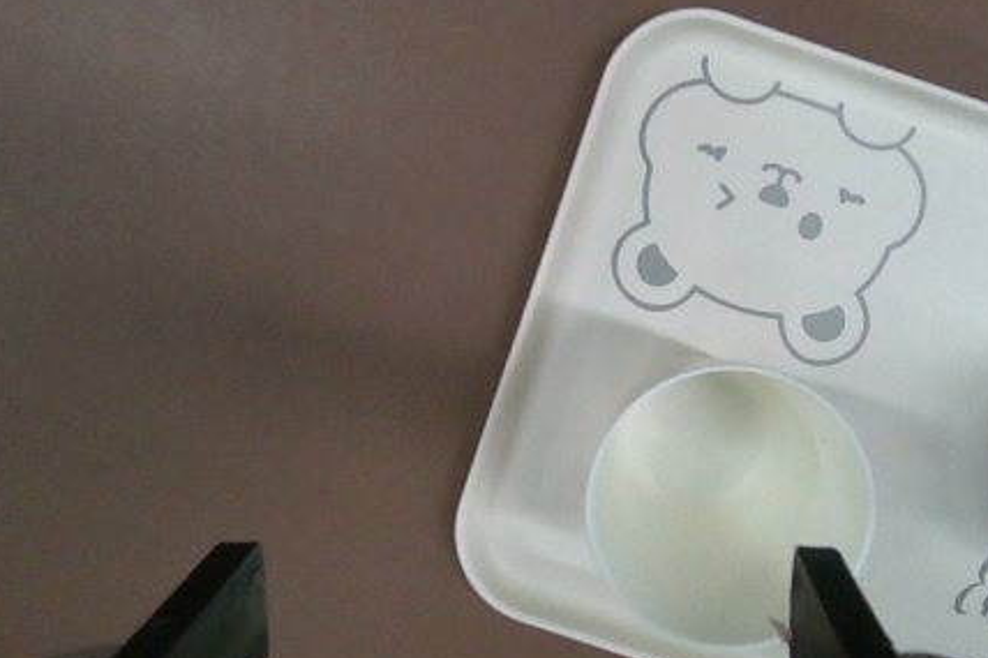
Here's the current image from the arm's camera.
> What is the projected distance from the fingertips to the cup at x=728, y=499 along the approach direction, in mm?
152 mm.
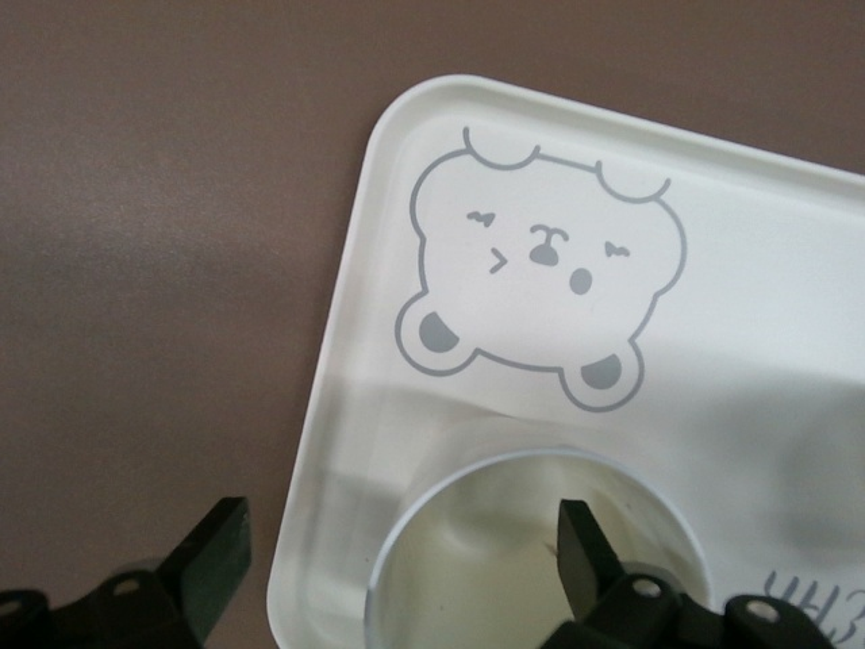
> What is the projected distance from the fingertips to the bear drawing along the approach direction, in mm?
36 mm.
